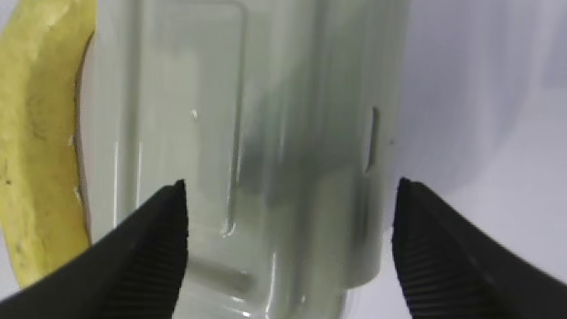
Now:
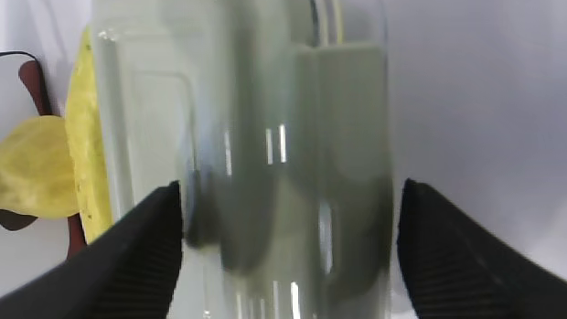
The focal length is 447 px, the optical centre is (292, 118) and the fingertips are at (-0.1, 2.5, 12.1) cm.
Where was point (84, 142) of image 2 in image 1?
[14, 97]
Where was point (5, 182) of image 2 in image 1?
out of view
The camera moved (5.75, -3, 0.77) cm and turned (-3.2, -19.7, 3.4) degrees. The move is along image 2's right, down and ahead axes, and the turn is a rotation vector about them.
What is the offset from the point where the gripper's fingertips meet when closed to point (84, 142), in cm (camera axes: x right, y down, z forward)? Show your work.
Match in image 1: (14, 97)
Lens distortion: small
With the camera's turn undone = (14, 97) rotated by (3.2, 19.7, -3.4) degrees = (194, 86)
Parallax in x = 194 − 84 = 110 px
Pixels from centre = 194 − 292 = -98 px
Depth = (focal length × move right − pixels from centre × move ahead) / parallax = (447 × 5.75 − (-98) × 0.77) / 110 = (2570.25 − (-75.46)) / 110 = 2645.71 / 110 = 24.1 cm
Right of the camera = (x − centre x) × depth / focal length = (84 − 292) × 24.1 / 447 = -11.2 cm
Down from the camera = (y − centre y) × depth / focal length = (142 − 118) × 24.1 / 447 = 1.3 cm
From the fingertips = (right, down, depth) − fingertips = (-11.2, 1.3, 24.1) − (-0.1, 2.5, 12.1) = (-11.1, -1.2, 12.0) cm
Would closing now pinch that exact spot? no
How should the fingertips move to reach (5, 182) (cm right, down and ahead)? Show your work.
Match in image 1: out of view, so can't triangulate
Depth by eye ≈ 28.1 cm
Right of the camera = (x − centre x) × depth / focal length = (5 − 292) × 28.1 / 447 = -18.0 cm
Down from the camera = (y − centre y) × depth / focal length = (182 − 118) × 28.1 / 447 = 4.0 cm
From the fingertips = (right, down, depth) − fingertips = (-18.0, 4.0, 28.1) − (-0.1, 2.5, 12.1) = (-17.9, 1.5, 16.0) cm
Would closing now pinch that exact spot? no
